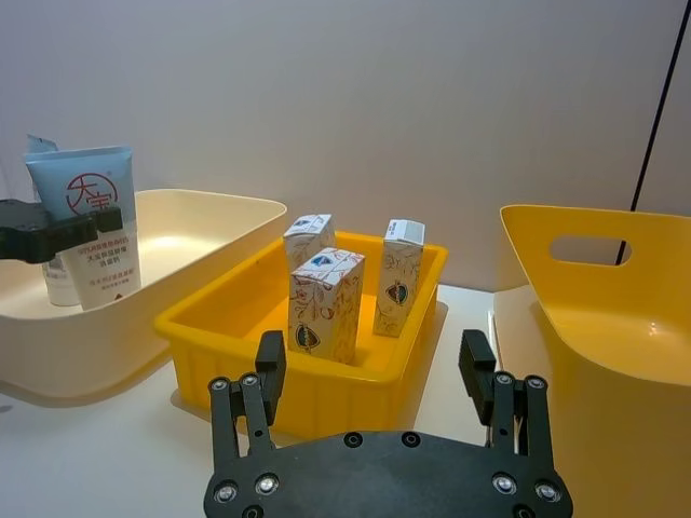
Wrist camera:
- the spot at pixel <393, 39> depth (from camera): 17.8 inches
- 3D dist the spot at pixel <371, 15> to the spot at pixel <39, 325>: 16.6 inches
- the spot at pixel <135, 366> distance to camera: 13.4 inches
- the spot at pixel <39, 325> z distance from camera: 11.2 inches
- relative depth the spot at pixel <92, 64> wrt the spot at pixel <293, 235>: 9.0 inches
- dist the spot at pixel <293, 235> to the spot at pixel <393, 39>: 9.7 inches
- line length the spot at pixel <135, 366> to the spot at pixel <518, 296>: 11.9 inches
